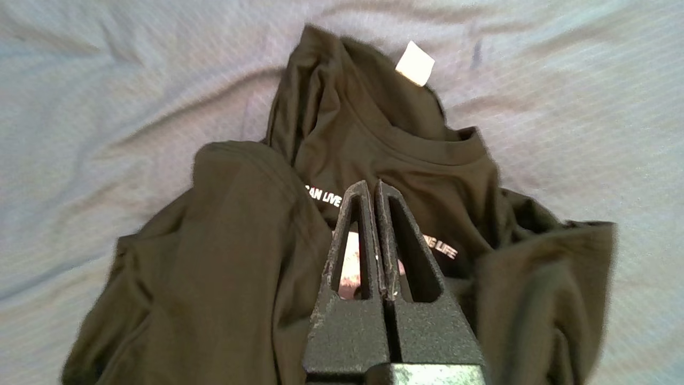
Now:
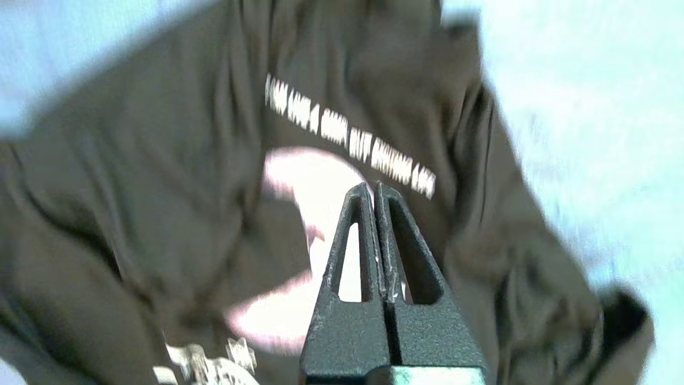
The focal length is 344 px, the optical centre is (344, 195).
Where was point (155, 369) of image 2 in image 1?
out of view
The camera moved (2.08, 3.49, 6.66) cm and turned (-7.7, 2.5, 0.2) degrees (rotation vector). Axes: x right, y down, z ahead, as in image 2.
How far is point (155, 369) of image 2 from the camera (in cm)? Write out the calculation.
In image 1: out of view, so can't triangulate
Depth ≈ 22.2 cm
